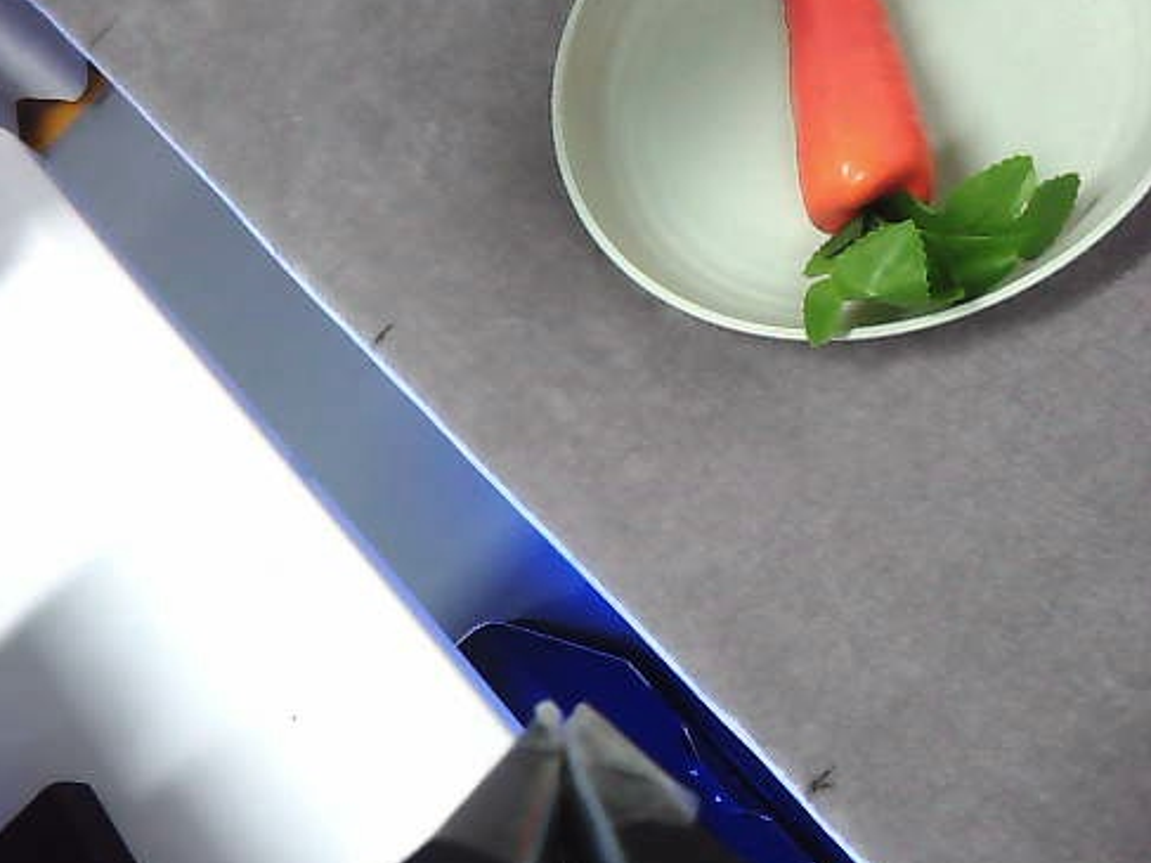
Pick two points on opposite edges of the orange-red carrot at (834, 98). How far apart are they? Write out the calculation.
True span ≈ 3.4 cm
Opposite edges: (792, 103), (910, 90)
Span in pixels = √((910 − 792)² + (103 − 90)²) = 119 px
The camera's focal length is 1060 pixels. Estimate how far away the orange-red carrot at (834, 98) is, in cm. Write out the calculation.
Distance from the camera = focal length × true span / span in pixels = 1060 × 3.4 / 119 = 30.3 cm
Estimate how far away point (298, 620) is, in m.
0.372
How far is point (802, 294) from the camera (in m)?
0.338
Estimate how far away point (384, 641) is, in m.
0.360
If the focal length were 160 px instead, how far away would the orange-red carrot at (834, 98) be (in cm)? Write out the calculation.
Distance from the camera = focal length × true span / span in pixels = 160 × 3.4 / 119 = 4.6 cm
